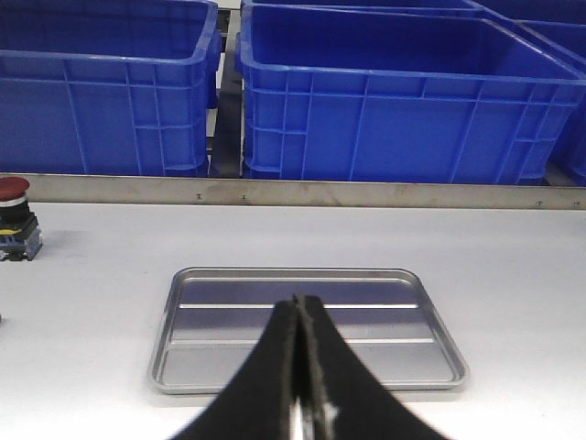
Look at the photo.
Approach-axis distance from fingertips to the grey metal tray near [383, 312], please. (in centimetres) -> 25.2 cm
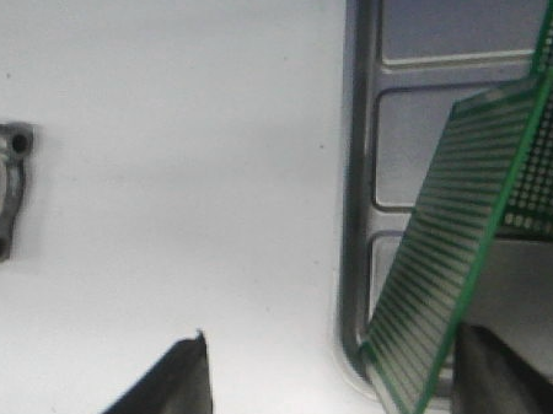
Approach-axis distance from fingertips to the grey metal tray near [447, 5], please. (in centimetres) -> 9.6 cm
